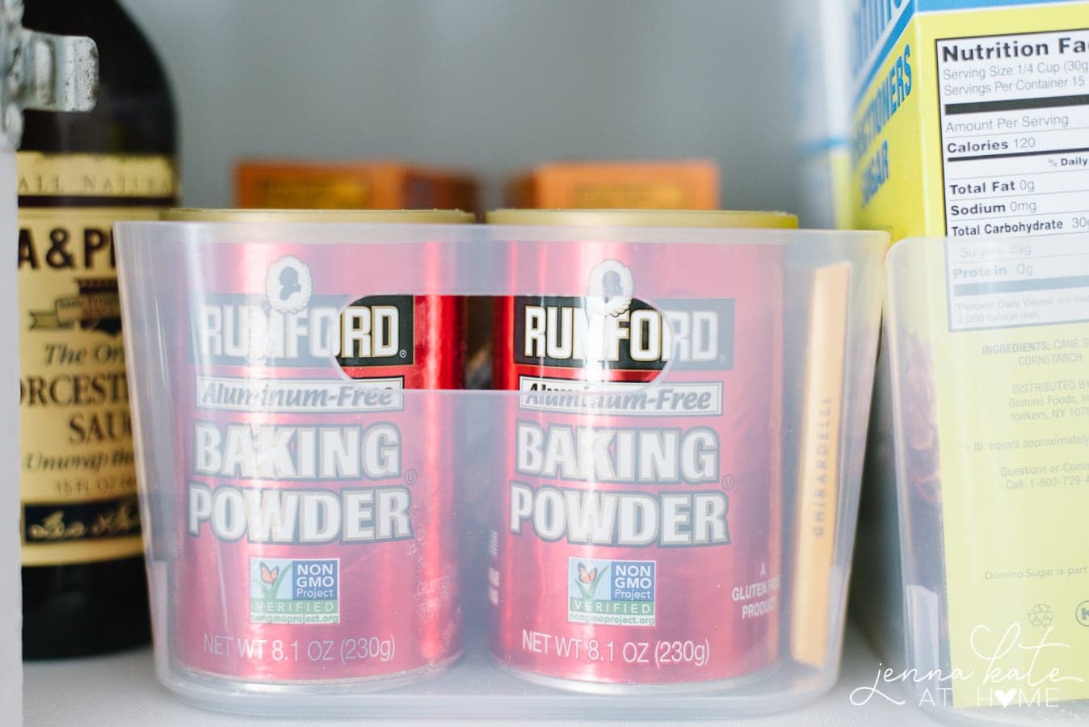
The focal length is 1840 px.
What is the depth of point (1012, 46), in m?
0.386
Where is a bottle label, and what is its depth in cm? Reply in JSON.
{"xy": [77, 354], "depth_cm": 44.1}
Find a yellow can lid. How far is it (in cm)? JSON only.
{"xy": [645, 218], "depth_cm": 39.8}
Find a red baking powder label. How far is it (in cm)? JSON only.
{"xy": [313, 473], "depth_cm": 39.9}
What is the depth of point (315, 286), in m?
0.396
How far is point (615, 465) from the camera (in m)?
0.399
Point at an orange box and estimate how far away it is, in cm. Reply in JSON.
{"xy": [350, 187], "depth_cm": 47.3}
